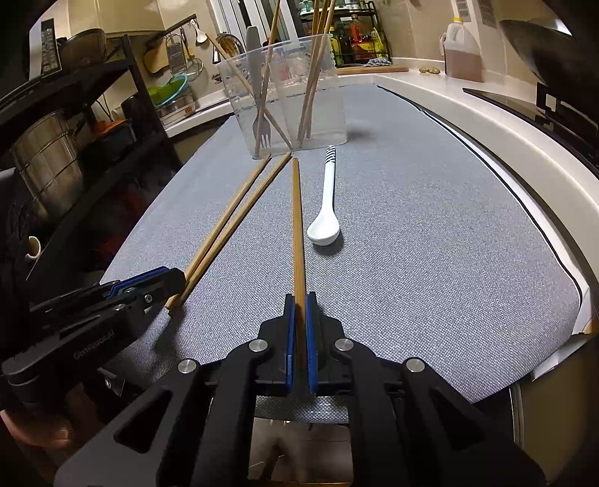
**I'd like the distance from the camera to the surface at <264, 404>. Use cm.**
From the viewpoint of this photo, the surface at <264, 404> is 9.4 centimetres away.

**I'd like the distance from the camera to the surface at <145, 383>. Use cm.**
From the viewpoint of this photo, the surface at <145, 383> is 10.7 centimetres away.

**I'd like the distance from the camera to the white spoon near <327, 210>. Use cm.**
From the viewpoint of this photo, the white spoon near <327, 210> is 17.8 centimetres away.

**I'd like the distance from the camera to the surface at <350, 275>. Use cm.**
From the viewpoint of this photo, the surface at <350, 275> is 13.9 centimetres away.

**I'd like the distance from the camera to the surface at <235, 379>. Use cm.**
From the viewpoint of this photo, the surface at <235, 379> is 6.1 centimetres away.

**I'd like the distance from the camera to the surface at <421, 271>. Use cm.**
From the viewpoint of this photo, the surface at <421, 271> is 12.7 centimetres away.

